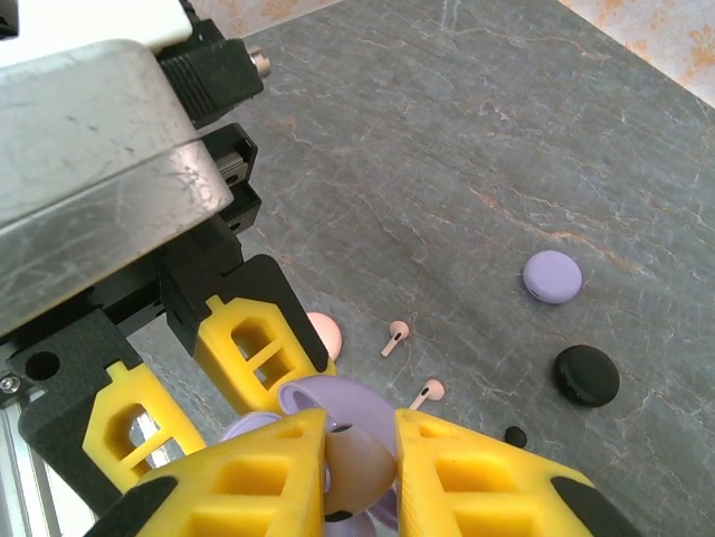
Operator: Which is at a greater distance from the camera, the spot at pixel (261,418) or the spot at pixel (670,22)?
Robot: spot at pixel (670,22)
Operator: How far is it from the spot at pixel (670,22) over to the spot at pixel (616,445) (millimeters)? Digits only.
Robot: 507
Operator: camera to the spot at pixel (616,445) distance pls
Measure in millimeters. Digits only.
Robot: 332
Operator: Range to the spot at pixel (370,489) (millimeters)? Digits only.
Robot: 85
Operator: How far is the spot at pixel (311,208) to the spot at pixel (323,467) (millimeters)? Digits only.
Robot: 380
Operator: Need depth of the spot at pixel (311,208) from the camera. Measure in millimeters. Digits only.
Robot: 442
